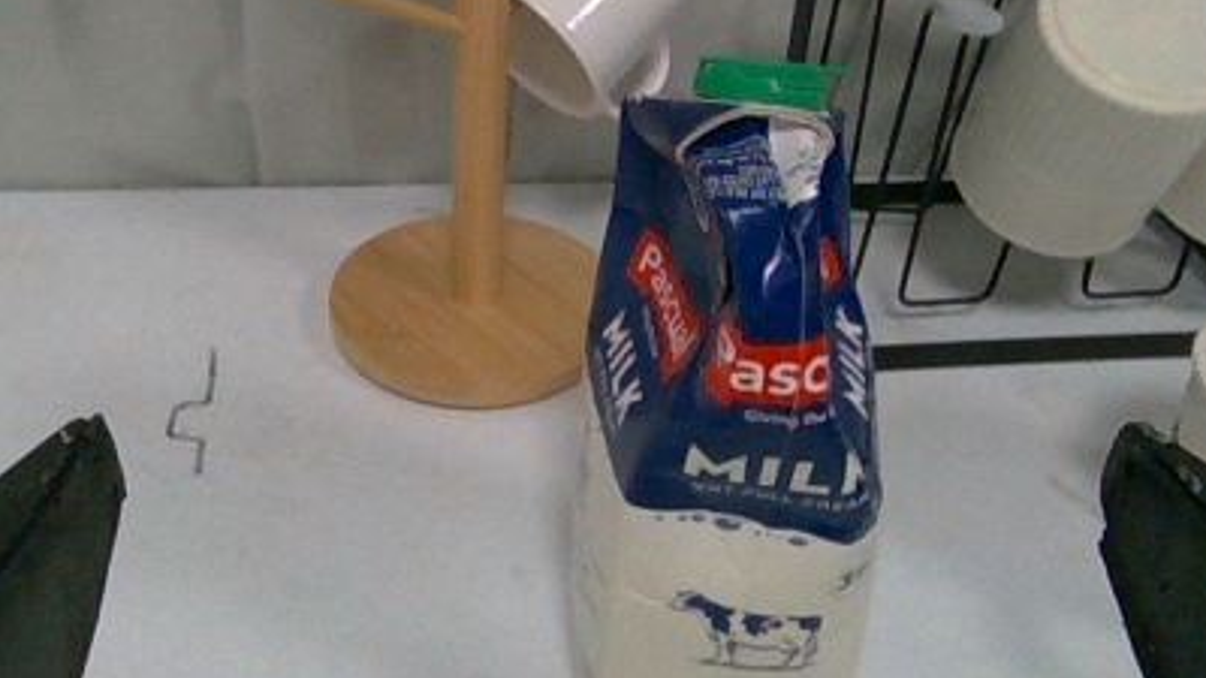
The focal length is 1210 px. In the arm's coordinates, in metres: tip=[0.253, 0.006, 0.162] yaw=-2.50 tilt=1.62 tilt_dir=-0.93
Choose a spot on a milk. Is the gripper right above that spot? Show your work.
Milk: at (728, 477)
Spot straight below the gripper: below the picture
Offset right in the picture ≈ 0.052 m
Offset up in the picture ≈ 0.130 m
Picture right, in the arm's axes = (cos(yaw), sin(yaw)) = (cos(-2.50), sin(-2.50)) = (-0.801, -0.598)
Picture up, in the arm's axes = (-sin(yaw), cos(yaw)) = (0.598, -0.801)
Move = offset right × picture right + offset up × picture up = 0.052 × (-0.801, -0.598) + 0.130 × (0.598, -0.801) = (0.036, -0.135) m
Goal = tip + move = (0.253, 0.006) + (0.036, -0.135) = (0.289, -0.129) m
Length of the move = √(0.036² + (-0.135)²) = 0.140 m
Lined up (within 0.02 m)? 0.140 ≥ 0.02, so no
